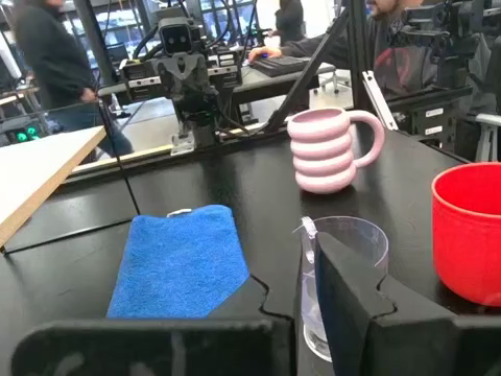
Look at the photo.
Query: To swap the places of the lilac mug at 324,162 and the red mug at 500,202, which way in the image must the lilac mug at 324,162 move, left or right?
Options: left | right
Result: right
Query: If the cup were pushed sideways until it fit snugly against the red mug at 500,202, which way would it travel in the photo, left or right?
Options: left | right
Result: right
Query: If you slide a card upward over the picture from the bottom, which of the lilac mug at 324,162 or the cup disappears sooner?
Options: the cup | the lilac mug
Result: the cup
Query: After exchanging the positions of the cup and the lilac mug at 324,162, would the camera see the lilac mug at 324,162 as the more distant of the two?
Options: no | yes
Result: no
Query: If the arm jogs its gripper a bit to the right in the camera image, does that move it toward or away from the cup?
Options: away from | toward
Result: toward
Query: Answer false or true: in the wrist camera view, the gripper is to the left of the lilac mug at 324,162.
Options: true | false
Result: true
